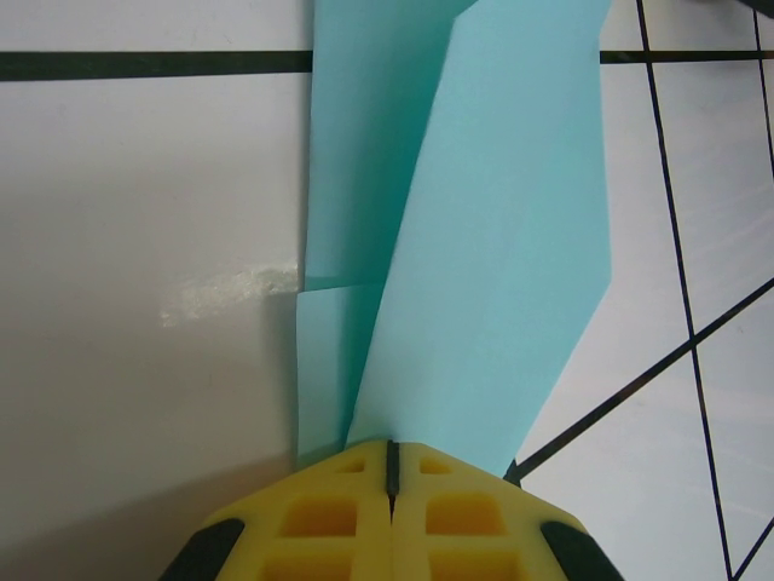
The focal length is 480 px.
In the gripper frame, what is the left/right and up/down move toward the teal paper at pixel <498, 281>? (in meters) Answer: 0.024 m right, 0.028 m up
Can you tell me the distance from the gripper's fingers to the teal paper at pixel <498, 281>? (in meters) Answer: 0.045 m
